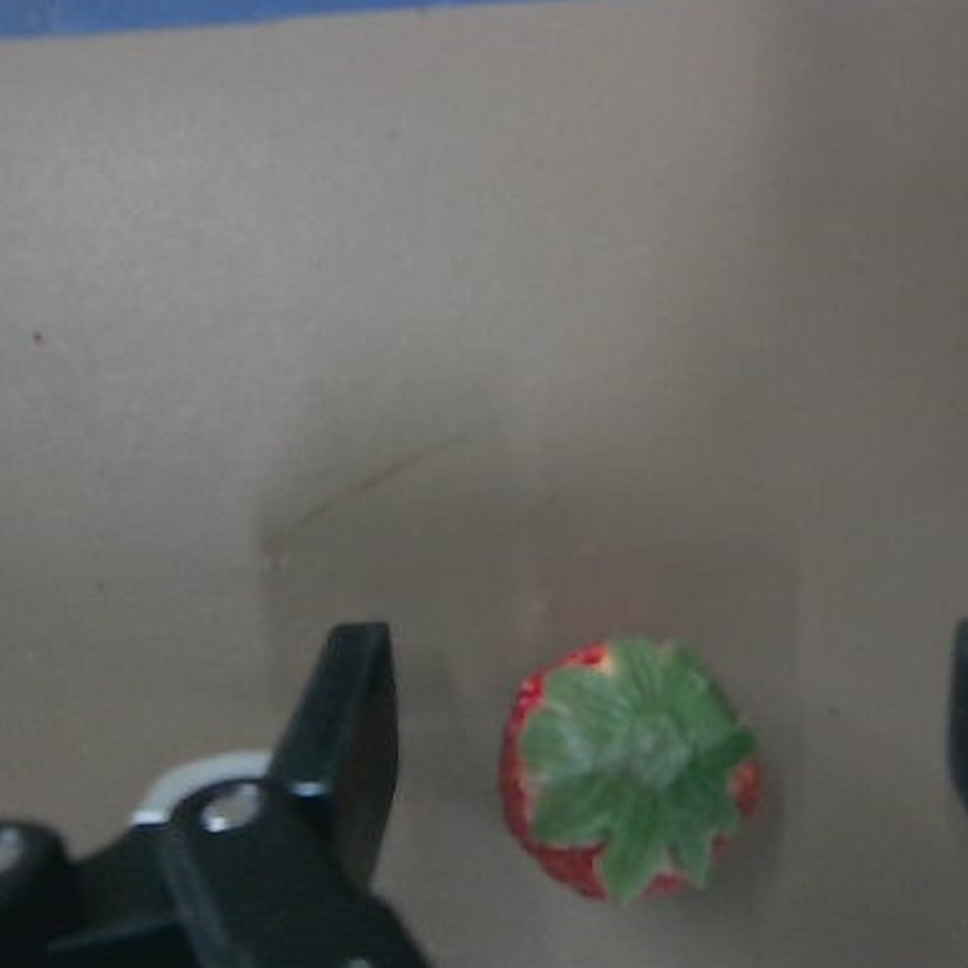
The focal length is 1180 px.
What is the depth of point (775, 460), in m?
0.156
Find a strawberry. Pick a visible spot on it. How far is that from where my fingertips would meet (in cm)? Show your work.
Where the fingertips would meet: at (671, 677), depth ≈ 15.9 cm
Strawberry: at (631, 775), depth ≈ 14.8 cm
Forward = object depth - fingertip depth = 14.8 - 15.9 = -1.1 cm
Right of the fingertips ≈ -0.6 cm
Down from the fingertips ≈ 1.0 cm
Total distance = √(forward² + right² + down²) = √((-1.1)² + (-0.6)² + 1.0²) = 1.6 cm
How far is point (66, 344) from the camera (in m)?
0.143
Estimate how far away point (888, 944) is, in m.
0.176
